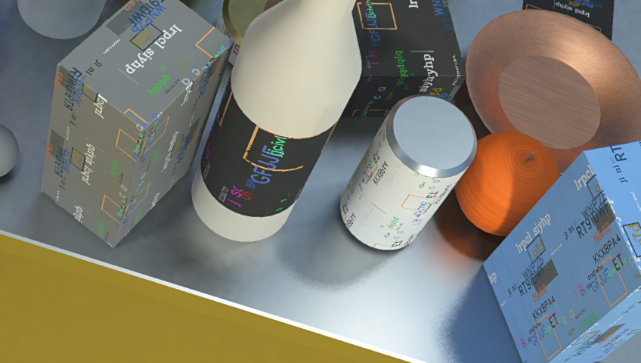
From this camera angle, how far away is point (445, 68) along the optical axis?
3.050ft

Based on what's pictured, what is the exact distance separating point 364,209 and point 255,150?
0.424 feet

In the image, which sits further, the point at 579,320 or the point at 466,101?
the point at 466,101

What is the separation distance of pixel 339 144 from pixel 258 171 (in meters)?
0.163

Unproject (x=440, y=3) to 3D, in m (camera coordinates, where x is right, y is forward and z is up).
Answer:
(0.096, 0.961, 0.142)

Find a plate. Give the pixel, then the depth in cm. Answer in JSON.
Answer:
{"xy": [553, 83], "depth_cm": 102.5}

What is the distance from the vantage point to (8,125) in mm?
875

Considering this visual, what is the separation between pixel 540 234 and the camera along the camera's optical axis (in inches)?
33.07

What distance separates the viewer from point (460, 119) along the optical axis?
32.68 inches

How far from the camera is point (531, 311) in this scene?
0.868 metres

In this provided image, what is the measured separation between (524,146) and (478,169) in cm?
3.9

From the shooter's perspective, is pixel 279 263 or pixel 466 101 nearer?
pixel 279 263

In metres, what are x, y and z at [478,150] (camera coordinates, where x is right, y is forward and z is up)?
(0.118, 0.901, 0.023)

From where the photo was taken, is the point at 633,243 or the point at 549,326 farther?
the point at 549,326

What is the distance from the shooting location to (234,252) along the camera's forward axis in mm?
873

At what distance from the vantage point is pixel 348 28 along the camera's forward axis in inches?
27.65

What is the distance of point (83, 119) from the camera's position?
0.747 m

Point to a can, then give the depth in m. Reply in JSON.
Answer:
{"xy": [407, 171], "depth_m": 0.808}

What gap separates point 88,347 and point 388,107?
0.959 m
